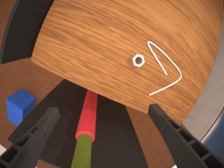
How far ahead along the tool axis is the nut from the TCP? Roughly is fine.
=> 24 cm
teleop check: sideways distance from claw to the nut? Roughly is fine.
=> right: 13 cm
